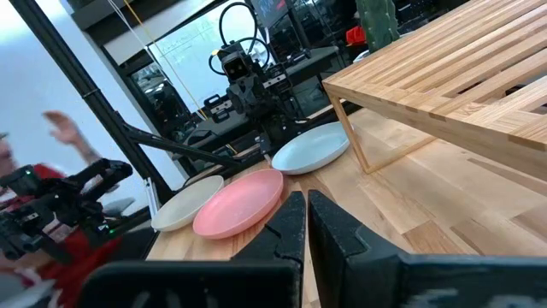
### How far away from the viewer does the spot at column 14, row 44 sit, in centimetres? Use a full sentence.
The range from the camera to the spot at column 14, row 44 is 200 cm.

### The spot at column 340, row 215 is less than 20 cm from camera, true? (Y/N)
Y.

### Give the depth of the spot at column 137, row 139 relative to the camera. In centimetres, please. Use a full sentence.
The spot at column 137, row 139 is at a depth of 73 cm.

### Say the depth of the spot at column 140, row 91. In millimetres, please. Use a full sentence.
The spot at column 140, row 91 lies at roughly 3178 mm from the camera.

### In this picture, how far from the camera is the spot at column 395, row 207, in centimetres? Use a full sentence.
From the lens, the spot at column 395, row 207 is about 36 cm away.

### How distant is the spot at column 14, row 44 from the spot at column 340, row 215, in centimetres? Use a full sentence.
Measured in 3D, the distance from the spot at column 340, row 215 to the spot at column 14, row 44 is 285 cm.

